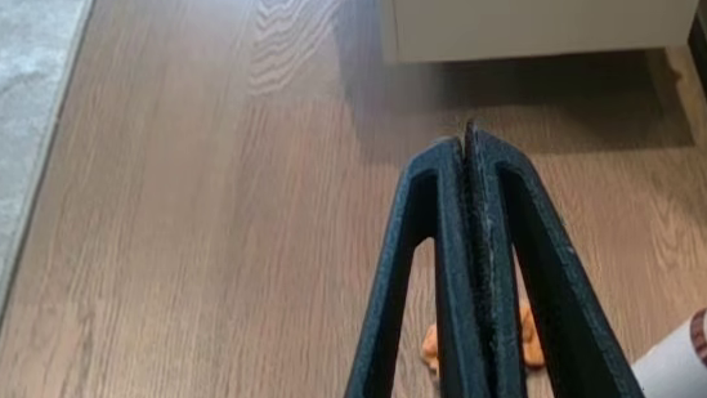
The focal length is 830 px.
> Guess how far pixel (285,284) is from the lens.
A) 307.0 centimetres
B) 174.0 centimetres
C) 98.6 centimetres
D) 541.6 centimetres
C)
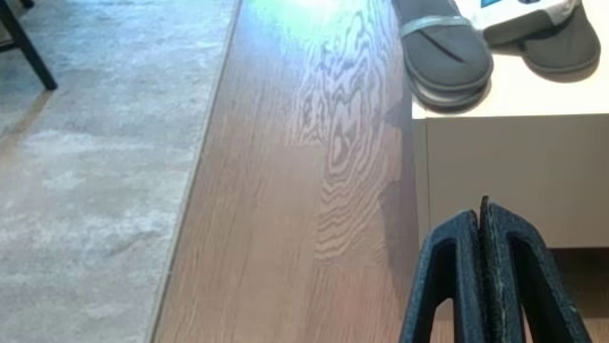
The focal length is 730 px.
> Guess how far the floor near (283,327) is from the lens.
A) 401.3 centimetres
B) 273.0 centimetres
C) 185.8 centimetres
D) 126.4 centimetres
D)
